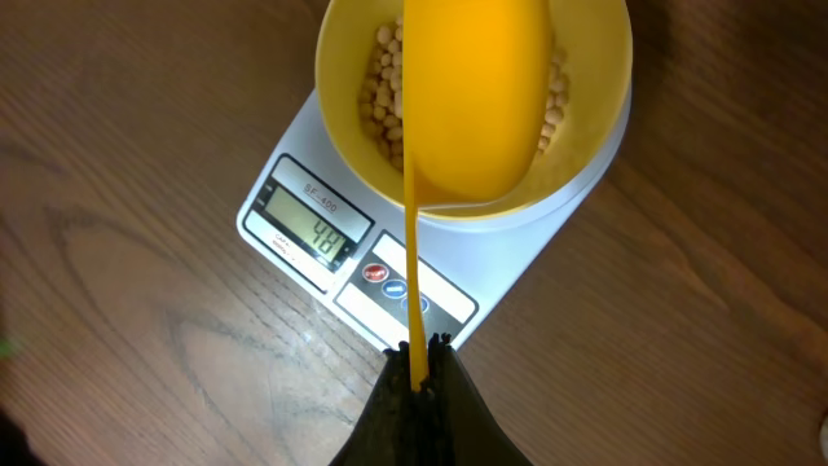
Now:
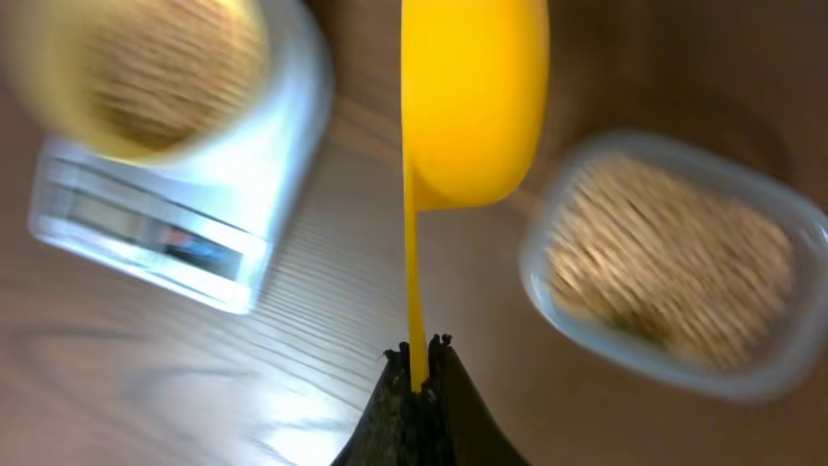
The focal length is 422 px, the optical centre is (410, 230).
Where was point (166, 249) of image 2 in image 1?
[357, 279]
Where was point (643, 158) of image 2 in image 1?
out of view
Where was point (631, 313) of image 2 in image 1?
out of view
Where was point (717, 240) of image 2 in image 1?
out of view
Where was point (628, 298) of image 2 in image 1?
out of view
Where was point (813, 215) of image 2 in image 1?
out of view
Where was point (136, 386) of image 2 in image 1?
[268, 407]
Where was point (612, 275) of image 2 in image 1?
out of view
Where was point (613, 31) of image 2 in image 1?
out of view
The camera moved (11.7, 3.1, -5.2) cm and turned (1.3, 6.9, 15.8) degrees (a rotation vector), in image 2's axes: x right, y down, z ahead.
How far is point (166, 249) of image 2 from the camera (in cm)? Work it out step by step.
Match in image 1: (357, 279)
Lens distortion: small
Without the rotation = (357, 279) rotated by (-1.3, -6.9, -15.8) degrees = (322, 310)
Shift in x = 322 − 166 = 156 px
Pixels from centre = 322 − 410 = -88 px
Depth = (focal length × move right − pixels from centre × move ahead) / shift = (422 × 11.7 − (-88) × (-5.2)) / 156 = (4937.4 − 457.6) / 156 = 4479.8 / 156 = 28.7 cm
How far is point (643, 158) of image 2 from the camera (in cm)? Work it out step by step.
Match in image 1: out of view, so can't triangulate
Estimated depth ≈ 23.0 cm
